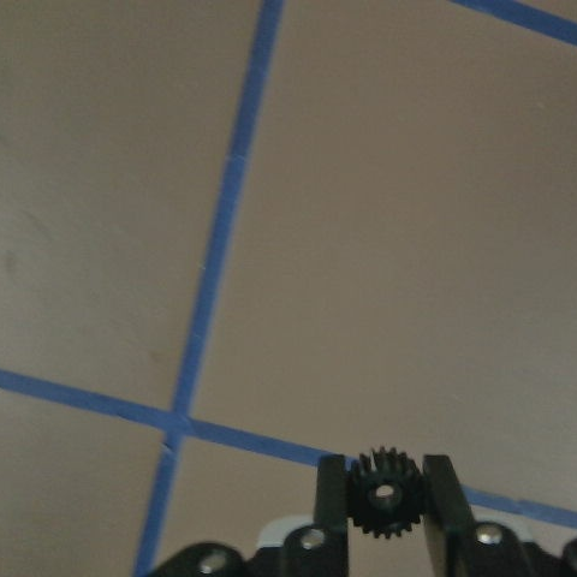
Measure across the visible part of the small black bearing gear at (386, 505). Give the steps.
Actual span ~ 2.2 cm
Edges: (386, 450), (386, 537)
Apparent span = 537 - 450 = 87 px
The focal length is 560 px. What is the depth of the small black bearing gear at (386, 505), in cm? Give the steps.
Depth = focal length * actual span / apparent span = 560 * 2.2 / 87 = 14.2 cm
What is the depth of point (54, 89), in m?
0.26
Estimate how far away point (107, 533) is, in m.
0.29
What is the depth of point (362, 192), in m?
0.27
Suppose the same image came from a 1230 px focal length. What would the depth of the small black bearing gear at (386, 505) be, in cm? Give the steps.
Depth = focal length * actual span / apparent span = 1230 * 2.2 / 87 = 31.1 cm
